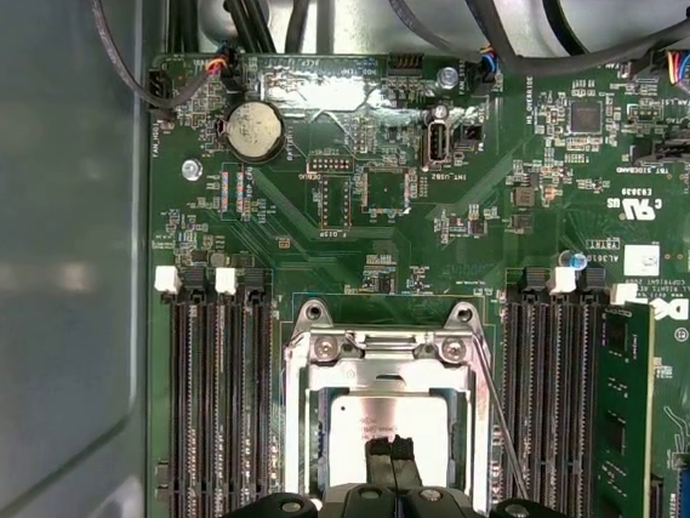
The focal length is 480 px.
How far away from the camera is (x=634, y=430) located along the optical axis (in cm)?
15.3

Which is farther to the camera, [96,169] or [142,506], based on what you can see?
[142,506]

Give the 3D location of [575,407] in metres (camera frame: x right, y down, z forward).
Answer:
(0.084, 0.054, 0.176)

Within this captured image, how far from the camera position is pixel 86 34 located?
0.454ft

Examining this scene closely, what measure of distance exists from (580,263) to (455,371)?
59mm

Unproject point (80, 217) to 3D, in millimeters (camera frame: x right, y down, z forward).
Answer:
(-76, -12, 136)

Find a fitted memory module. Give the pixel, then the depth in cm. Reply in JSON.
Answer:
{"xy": [622, 416], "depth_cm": 15.9}

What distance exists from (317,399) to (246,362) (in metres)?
0.029

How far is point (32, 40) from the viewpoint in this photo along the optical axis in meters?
0.113

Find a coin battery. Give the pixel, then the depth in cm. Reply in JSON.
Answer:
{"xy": [254, 130], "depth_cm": 17.3}

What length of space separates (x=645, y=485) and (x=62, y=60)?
209 millimetres

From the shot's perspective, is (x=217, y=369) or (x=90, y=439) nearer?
(x=90, y=439)

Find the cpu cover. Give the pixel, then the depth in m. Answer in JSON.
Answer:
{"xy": [313, 388], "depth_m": 0.171}

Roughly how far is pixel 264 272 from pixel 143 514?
10.6 cm

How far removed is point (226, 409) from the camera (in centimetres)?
17.6

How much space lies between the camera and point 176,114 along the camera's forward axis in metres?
0.179

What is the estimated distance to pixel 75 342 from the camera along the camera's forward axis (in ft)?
0.437

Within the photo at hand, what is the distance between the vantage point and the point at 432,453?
0.171 meters

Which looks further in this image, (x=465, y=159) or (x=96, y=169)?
(x=465, y=159)

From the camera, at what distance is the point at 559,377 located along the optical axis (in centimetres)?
17.6
